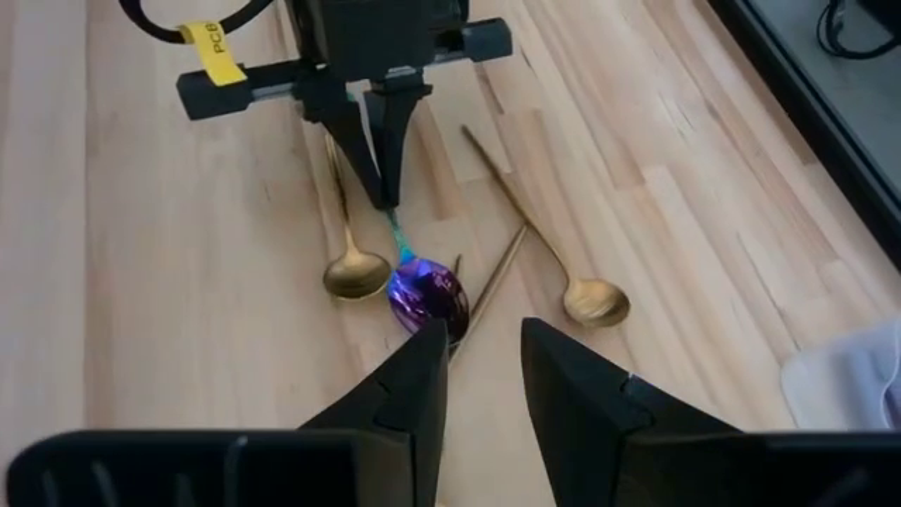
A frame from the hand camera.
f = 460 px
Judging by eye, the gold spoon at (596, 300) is 28.0cm from the camera.
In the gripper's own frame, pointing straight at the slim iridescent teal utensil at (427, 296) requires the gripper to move down.
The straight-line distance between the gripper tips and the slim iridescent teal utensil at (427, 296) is 14.6cm.
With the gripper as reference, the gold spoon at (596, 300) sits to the right.
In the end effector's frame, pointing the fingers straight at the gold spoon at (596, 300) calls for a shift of 8.0cm to the right and 6.7cm down.
